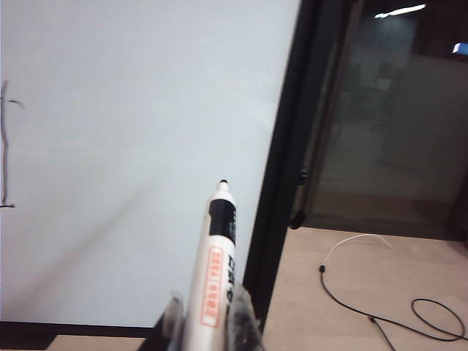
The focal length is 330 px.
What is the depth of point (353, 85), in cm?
199.3
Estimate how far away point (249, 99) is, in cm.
33.5
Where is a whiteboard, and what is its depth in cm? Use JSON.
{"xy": [132, 146], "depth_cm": 34.0}
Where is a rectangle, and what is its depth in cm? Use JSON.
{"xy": [4, 146], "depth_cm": 32.8}
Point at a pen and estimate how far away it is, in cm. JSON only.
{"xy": [213, 271], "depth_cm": 9.6}
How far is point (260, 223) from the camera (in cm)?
37.9
